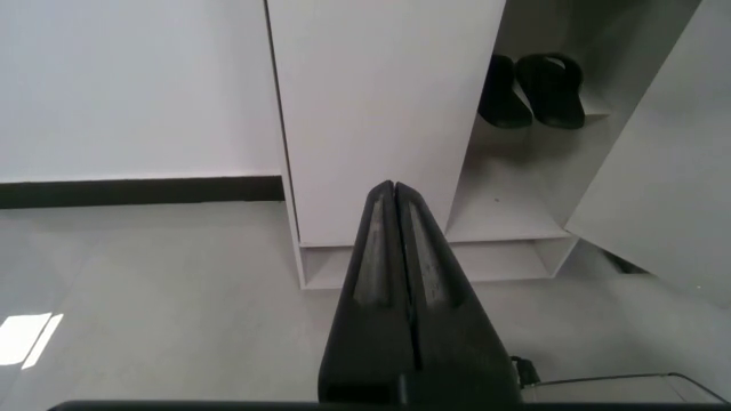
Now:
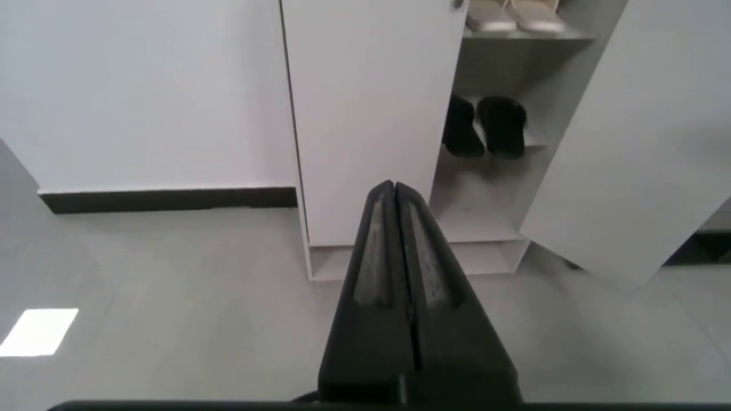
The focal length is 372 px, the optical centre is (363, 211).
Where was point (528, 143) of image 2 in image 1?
[587, 110]
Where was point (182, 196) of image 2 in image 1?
[147, 187]
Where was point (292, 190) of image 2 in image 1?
[279, 180]
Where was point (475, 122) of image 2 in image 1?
[515, 87]
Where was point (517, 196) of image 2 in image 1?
[562, 183]
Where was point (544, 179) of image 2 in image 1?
[603, 160]
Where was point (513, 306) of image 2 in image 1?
[555, 320]
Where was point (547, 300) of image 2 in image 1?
[596, 312]
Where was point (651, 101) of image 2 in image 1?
out of view
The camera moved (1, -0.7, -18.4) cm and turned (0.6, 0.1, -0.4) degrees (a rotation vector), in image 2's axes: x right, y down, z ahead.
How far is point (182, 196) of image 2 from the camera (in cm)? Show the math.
Match in image 1: (147, 187)
Lens distortion: small
Without the rotation = (147, 187) rotated by (-0.6, -0.1, 0.4) degrees = (146, 189)
Shift in x = 146 - 182 = -36 px
Pixels from centre = 146 - 363 = -217 px
Depth = (focal length * move right - pixels from centre * move ahead) / shift = (372 * 1 - (-217) * (-18.4)) / (-36) = (372 - 3992.8) / (-36) = -3620.8 / (-36) = 100.6 cm
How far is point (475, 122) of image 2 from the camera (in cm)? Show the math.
Match in image 1: (515, 87)
Lens distortion: small
Without the rotation = (515, 87) rotated by (-0.6, -0.1, 0.4) degrees = (515, 92)
Shift in x = 515 - 475 = 40 px
Pixels from centre = 515 - 363 = 152 px
Depth = (focal length * move right - pixels from centre * move ahead) / shift = (372 * 1 - 152 * (-18.4)) / 40 = (372 - (-2796.8)) / 40 = 3168.8 / 40 = 79.2 cm
